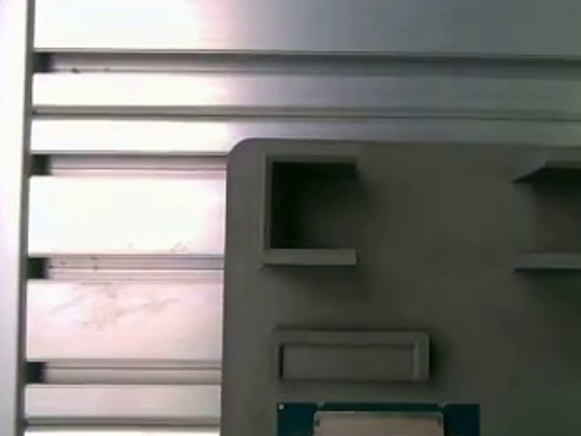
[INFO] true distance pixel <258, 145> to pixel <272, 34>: 0.05 m
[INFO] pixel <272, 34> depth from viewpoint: 0.28 m
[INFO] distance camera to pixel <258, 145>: 0.26 m
